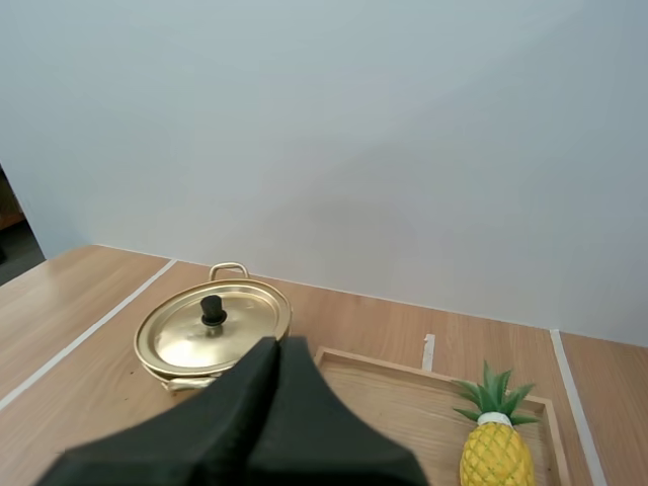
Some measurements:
1. Can you tell me whether the point at (557, 87) or the point at (58, 285) is closer to the camera?
point at (557, 87)
2. The point at (534, 57) is less than 76 cm from camera, true? Write 1 for yes and 0 for no.
1
3. How far does the point at (151, 392) lie from the point of view of this shot, in centimeters? Number only.
44.6
4. Which is farther away in this picture, the point at (551, 53) or the point at (463, 231)?
point at (463, 231)
5. I want to know how far the point at (58, 285) is from the point at (557, 87). (in centimeters) Number only.
74.5
6. What's the 3D distance the point at (534, 57) to the point at (551, 53), in centimeters? Number only.
1.5
